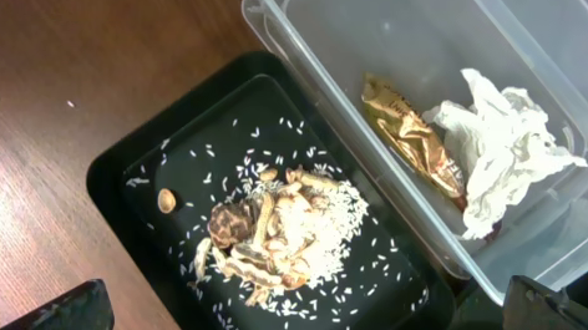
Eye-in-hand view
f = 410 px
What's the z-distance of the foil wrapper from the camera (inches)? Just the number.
13.1

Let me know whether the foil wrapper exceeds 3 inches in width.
no

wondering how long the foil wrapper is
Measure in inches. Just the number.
4.5

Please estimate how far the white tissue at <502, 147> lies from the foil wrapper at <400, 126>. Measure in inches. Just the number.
3.1

